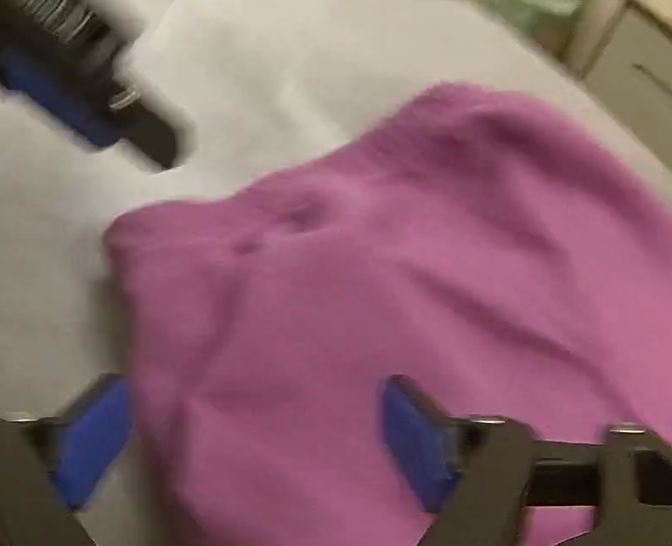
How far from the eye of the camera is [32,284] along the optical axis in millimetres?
249

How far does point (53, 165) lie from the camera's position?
0.303 meters

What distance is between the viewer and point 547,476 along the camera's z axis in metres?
0.087

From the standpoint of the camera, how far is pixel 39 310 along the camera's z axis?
0.242m

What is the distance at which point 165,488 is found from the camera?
0.205 metres

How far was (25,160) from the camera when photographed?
29.8 cm

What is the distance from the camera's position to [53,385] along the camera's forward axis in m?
0.221

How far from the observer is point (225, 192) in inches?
13.21
